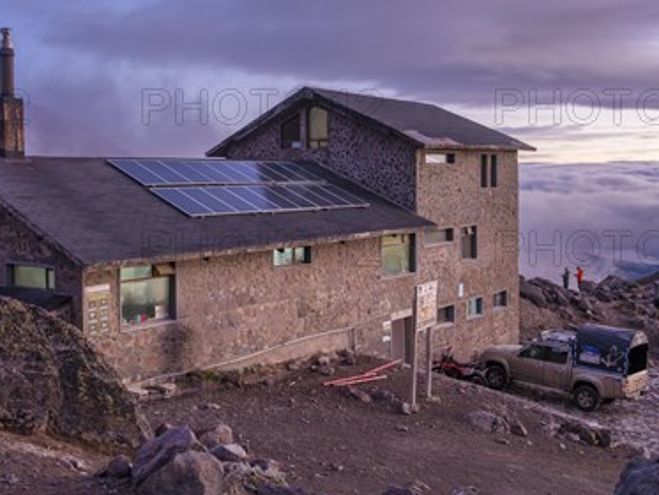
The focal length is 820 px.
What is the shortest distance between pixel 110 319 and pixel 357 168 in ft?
41.7

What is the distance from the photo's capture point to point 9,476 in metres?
8.28

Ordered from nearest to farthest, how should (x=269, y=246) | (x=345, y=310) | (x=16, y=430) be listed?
(x=16, y=430), (x=269, y=246), (x=345, y=310)

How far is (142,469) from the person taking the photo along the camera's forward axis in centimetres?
807

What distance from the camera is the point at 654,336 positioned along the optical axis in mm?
35634

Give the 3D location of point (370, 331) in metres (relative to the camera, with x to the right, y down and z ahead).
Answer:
(1.14, 2.35, 23.37)

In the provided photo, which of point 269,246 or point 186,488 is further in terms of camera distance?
point 269,246

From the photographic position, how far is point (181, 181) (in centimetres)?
2115

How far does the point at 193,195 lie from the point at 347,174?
786 cm

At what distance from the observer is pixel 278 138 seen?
2858 cm

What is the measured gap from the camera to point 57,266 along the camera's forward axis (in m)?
15.7

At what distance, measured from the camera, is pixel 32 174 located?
18223 millimetres

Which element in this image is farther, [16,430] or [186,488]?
[16,430]

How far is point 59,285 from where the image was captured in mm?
15586

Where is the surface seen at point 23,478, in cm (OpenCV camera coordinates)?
(-305, 230, 831)

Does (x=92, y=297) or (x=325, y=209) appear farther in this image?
(x=325, y=209)

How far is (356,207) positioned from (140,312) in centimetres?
916

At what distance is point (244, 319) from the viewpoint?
18.9 m

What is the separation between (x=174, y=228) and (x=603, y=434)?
10690 millimetres

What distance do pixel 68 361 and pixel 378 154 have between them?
16.6 metres

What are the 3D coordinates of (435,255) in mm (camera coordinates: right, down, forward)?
(3399, 245, 26579)

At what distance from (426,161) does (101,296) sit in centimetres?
1330

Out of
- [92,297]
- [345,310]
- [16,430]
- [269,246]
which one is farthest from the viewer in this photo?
[345,310]
